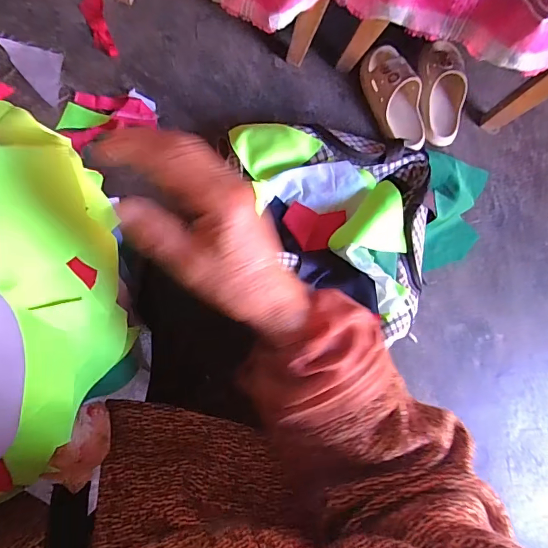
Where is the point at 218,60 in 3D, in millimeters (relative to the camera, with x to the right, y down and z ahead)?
(-113, -426, 845)

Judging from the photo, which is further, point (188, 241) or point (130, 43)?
point (130, 43)

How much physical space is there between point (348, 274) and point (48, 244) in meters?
0.596

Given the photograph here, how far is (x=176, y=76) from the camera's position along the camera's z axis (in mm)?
820

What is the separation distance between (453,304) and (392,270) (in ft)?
0.611

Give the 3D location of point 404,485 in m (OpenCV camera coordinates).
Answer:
(0.088, 0.144, 0.281)

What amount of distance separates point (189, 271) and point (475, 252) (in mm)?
819

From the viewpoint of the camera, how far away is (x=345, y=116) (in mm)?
884

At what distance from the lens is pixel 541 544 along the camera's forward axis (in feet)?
2.750

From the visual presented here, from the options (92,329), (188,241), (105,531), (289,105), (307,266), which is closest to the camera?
(188,241)

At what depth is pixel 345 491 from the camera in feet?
0.958

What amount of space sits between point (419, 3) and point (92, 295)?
1.842 feet

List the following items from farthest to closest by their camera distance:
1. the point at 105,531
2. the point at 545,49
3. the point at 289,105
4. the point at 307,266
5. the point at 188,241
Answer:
the point at 289,105 → the point at 307,266 → the point at 545,49 → the point at 105,531 → the point at 188,241

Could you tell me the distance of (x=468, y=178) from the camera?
0.912 m

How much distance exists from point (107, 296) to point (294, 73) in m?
0.727

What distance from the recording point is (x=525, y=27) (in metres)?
0.523

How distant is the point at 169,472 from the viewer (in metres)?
0.346

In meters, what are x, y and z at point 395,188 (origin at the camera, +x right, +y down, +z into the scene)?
(0.218, -0.153, 0.768)

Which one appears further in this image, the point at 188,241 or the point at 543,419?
the point at 543,419

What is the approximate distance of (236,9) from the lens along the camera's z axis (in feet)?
2.201

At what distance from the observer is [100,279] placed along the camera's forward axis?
0.302 metres

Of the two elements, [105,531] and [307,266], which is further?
[307,266]

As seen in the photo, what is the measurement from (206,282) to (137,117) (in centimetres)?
64.3
